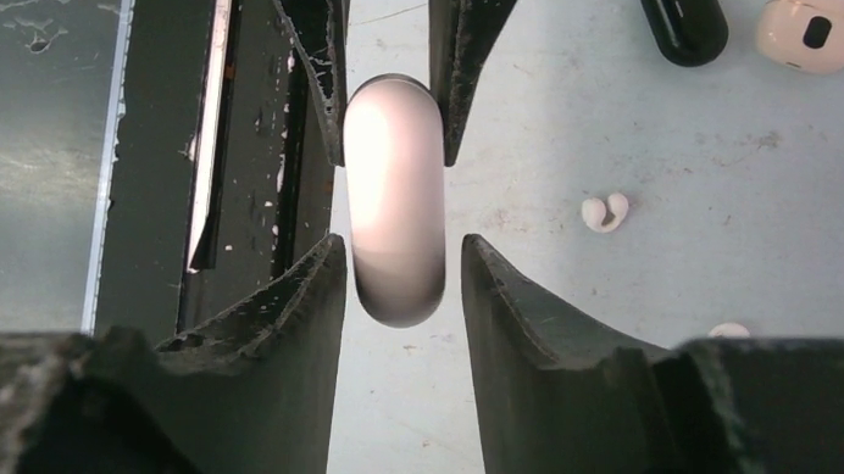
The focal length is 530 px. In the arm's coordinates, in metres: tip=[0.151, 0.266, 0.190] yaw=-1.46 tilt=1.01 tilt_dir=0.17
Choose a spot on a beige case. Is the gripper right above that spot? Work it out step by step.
Beige case: pixel (800, 4)
Going straight down, the gripper lands at: (401, 245)
Error right in the picture ≈ 0.213 m
Error up in the picture ≈ 0.136 m
Picture right, in the arm's axes = (cos(yaw), sin(yaw)) = (cos(-1.46), sin(-1.46)) = (0.111, -0.994)
Picture up, in the arm's axes = (-sin(yaw), cos(yaw)) = (0.994, 0.111)
Move = error right · picture right + error up · picture up = 0.213 · (0.111, -0.994) + 0.136 · (0.994, 0.111) = (0.159, -0.197) m
New position = tip + move = (0.151, 0.266) + (0.159, -0.197) = (0.310, 0.069) m
Length of the move = √(0.159² + (-0.197)²) = 0.253 m
Lined up (within 0.02 m)? 0.253 ≥ 0.02, so no
